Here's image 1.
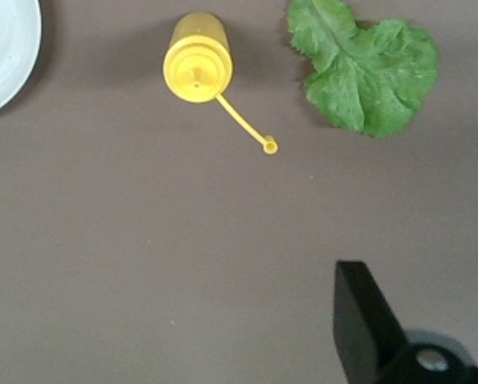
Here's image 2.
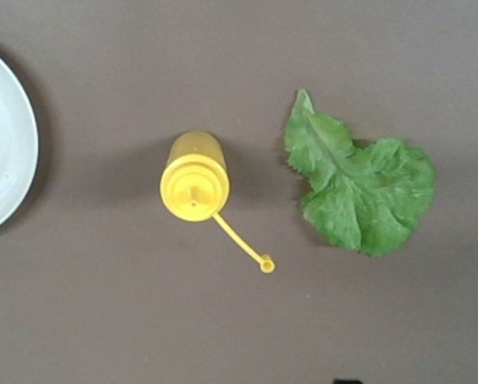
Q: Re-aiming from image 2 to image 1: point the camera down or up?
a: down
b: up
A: a
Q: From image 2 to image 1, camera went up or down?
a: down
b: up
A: a
